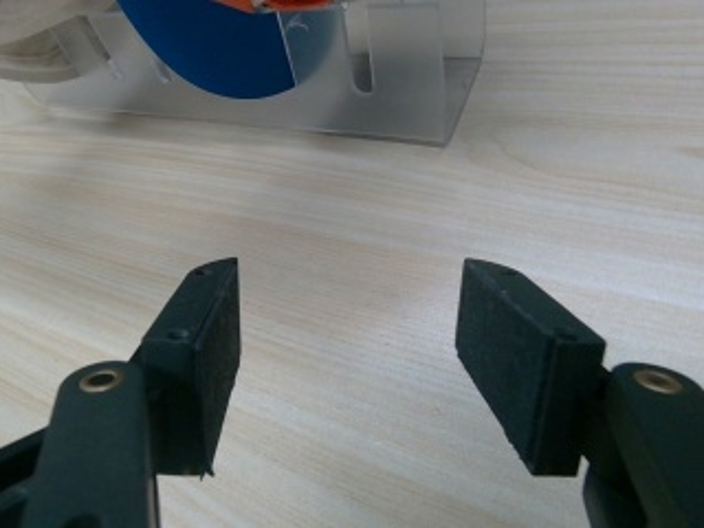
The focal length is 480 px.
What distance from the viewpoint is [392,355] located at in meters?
0.17

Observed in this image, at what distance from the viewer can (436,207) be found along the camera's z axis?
0.20m

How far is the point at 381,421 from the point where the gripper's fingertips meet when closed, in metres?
0.07

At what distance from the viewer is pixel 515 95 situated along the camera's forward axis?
230 millimetres

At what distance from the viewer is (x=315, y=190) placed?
0.736 ft

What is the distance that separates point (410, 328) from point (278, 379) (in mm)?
53

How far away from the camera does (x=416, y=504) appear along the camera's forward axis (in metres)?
0.15

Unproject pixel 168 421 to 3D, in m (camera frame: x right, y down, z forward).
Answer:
(-0.029, 0.025, 0.073)

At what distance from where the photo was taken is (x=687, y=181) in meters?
0.19

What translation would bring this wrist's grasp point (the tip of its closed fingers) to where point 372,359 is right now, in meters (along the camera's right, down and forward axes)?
(0.009, 0.026, 0.062)

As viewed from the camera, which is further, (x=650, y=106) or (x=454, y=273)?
(x=650, y=106)

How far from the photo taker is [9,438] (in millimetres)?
186

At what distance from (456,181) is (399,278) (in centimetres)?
5.2

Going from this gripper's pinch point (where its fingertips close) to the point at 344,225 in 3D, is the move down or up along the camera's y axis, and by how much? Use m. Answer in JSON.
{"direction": "up", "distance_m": 0.025}

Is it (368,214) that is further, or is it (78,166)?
(78,166)

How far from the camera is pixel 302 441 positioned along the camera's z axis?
163mm

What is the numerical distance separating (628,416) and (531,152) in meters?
0.17

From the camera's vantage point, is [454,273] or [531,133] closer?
[454,273]

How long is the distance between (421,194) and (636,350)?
0.321ft

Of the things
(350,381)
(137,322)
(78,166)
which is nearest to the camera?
(350,381)

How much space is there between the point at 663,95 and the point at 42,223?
313 millimetres

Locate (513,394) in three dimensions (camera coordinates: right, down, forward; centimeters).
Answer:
(2.8, 2.3, 8.5)

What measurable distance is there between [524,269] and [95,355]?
0.593 ft

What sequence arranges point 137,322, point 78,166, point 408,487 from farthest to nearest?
point 78,166, point 137,322, point 408,487

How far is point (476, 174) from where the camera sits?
0.687ft

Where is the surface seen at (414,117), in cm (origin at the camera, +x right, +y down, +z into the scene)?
(2.7, -6.4, 21.3)

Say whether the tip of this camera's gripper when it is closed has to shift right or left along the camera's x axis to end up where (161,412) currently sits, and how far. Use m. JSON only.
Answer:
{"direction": "left", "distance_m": 0.028}
